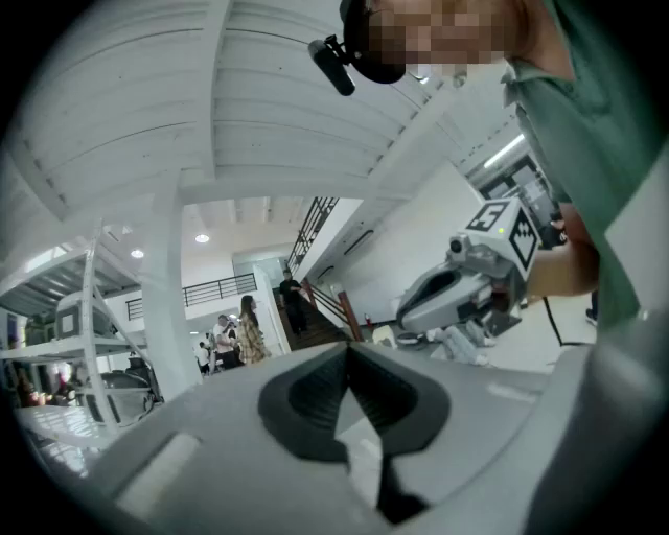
Tell me the distance between the camera and the spot at pixel (x=422, y=136). (in metres) Digits only.
Answer:
1.61
Tell me the distance between the camera and the spot at pixel (x=410, y=323). (in metres) Digits only.
Answer:
0.16
Tell me the distance between the camera and the spot at pixel (x=286, y=147). (in metres) Digits only.
Answer:
1.38
Tell me the distance between the camera and the spot at pixel (x=256, y=246). (in metres) Digits only.
Answer:
6.98
Tell me the distance between the camera and the spot at pixel (x=295, y=171). (in metres) Digits only.
Answer:
1.62
Tell me the distance between the camera and the spot at pixel (x=329, y=153). (in metres) Digits only.
Answer:
1.63
